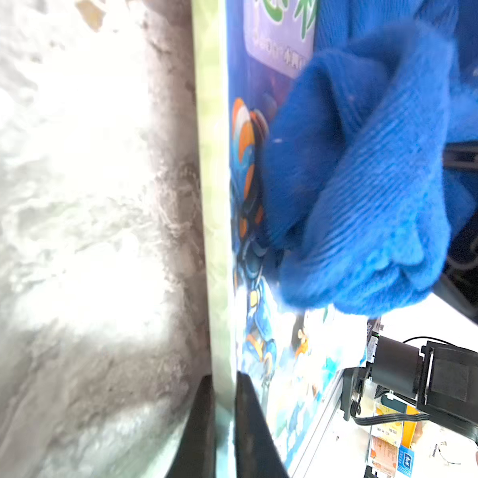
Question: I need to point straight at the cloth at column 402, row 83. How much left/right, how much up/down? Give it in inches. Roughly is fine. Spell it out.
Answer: right: two inches, up: four inches

